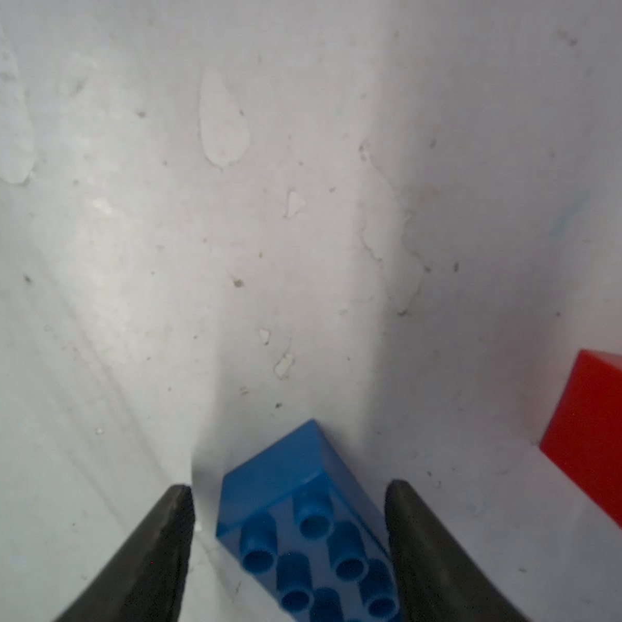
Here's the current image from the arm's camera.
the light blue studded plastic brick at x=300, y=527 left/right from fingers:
right 3mm
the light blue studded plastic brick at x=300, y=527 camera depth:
82mm
